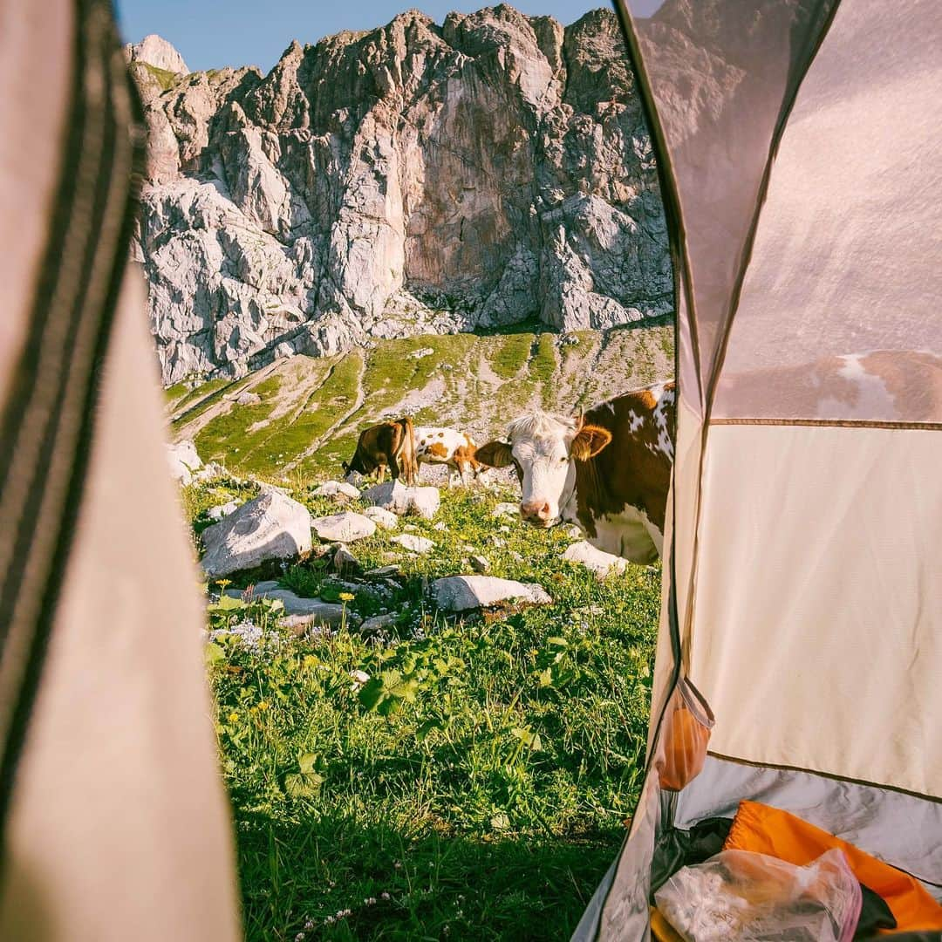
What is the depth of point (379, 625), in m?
5.215
